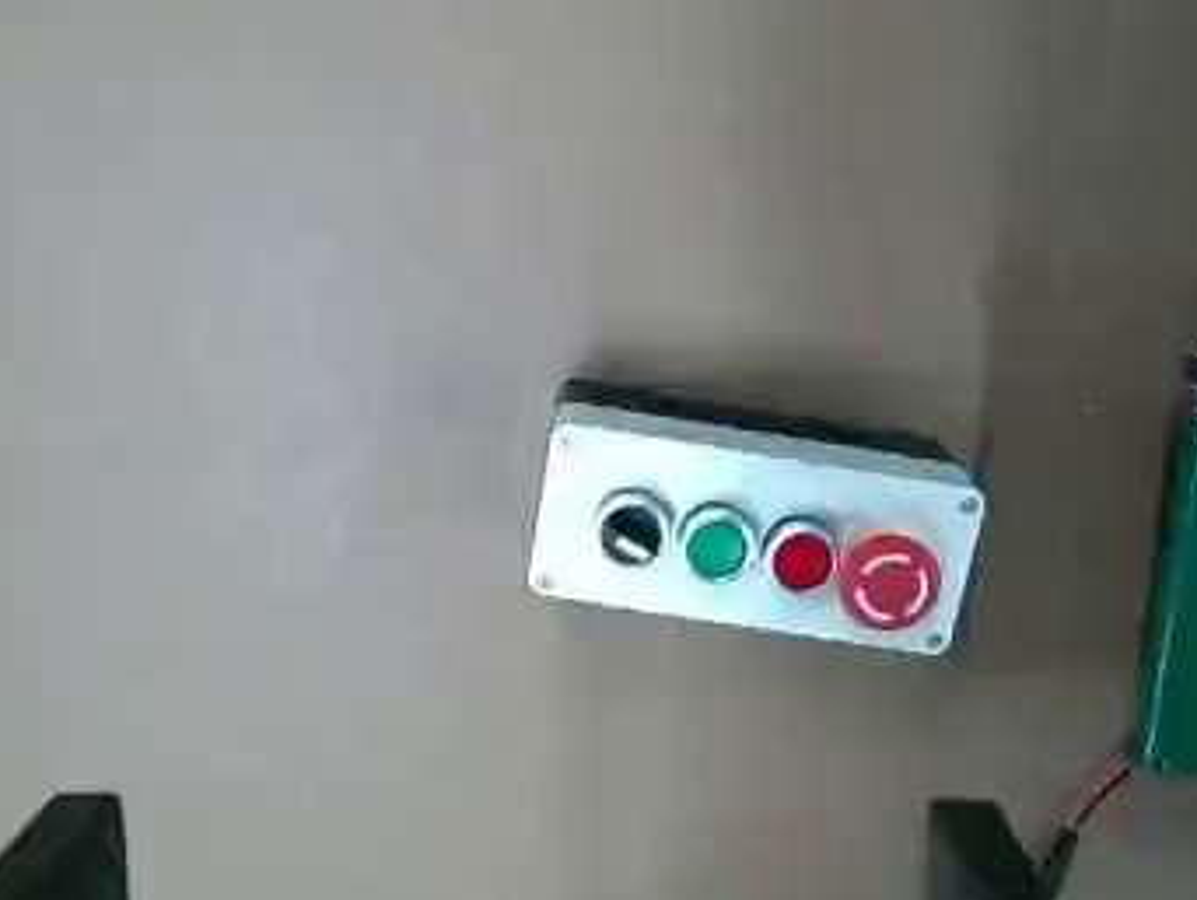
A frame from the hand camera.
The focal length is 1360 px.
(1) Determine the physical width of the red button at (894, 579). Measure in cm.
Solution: Best guess: 3.6 cm.
